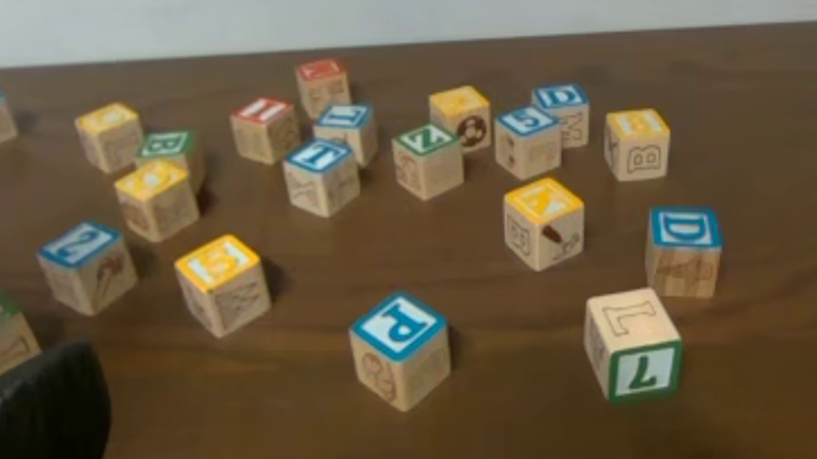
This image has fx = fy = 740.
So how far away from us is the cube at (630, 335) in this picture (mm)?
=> I'd say 290 millimeters.
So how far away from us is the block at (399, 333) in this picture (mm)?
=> I'd say 295 millimeters.
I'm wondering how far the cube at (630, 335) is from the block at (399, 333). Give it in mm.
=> Close to 92 millimeters.
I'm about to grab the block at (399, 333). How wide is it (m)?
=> Close to 0.044 meters.
